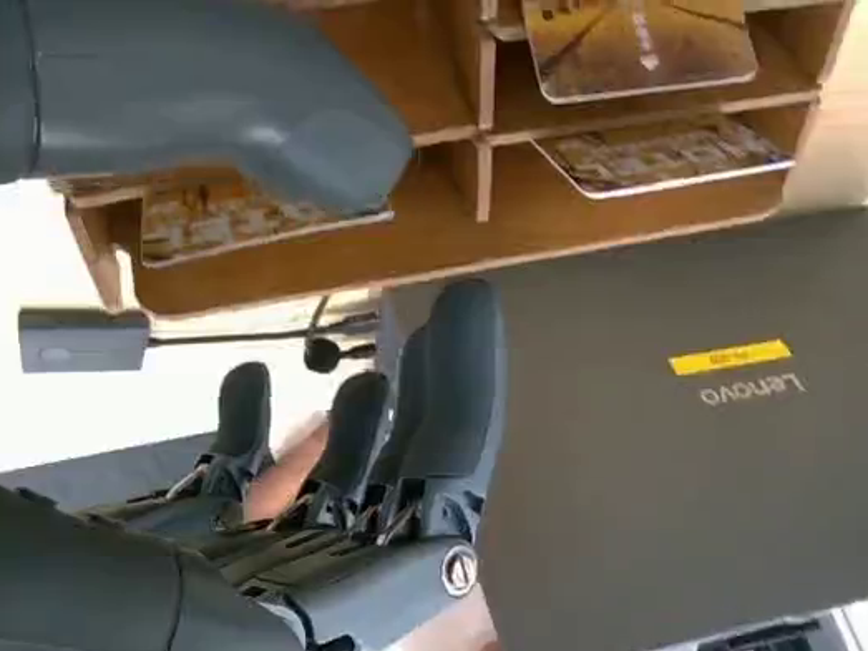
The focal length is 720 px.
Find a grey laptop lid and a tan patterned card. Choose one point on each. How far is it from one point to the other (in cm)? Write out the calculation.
Grey laptop lid: pixel (862, 454), depth ≈ 37.7 cm
Tan patterned card: pixel (618, 47), depth ≈ 16.9 cm
Gap across the image ≈ 22.1 cm
Depth gap = 37.7 - 16.9 = 20.8 cm
Distance = sqrt(gap across the image^2 + depth gap^2) = sqrt(22.1^2 + 20.8^2) = 30.3 cm
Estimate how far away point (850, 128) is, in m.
0.43
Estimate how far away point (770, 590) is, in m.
0.33
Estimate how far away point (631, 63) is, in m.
0.17
